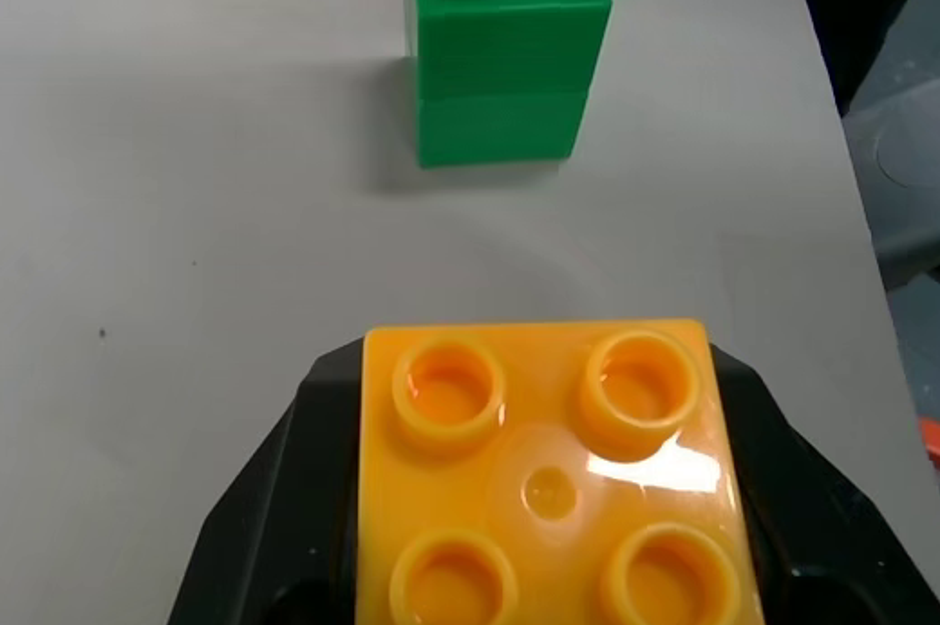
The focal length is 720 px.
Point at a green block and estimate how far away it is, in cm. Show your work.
Pixel: (508, 18)
Edges: (417, 27), (608, 15)
Span in pixels = sqrt((608 - 417)^2 + (27 - 15)^2) = 191 px
Physical span ≈ 3.1 cm
Depth = focal length * physical span / span in pixels = 720 * 3.1 / 191 = 11.7 cm
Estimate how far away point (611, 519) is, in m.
0.063
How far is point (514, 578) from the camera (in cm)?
5.9
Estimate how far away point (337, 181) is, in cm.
13.8
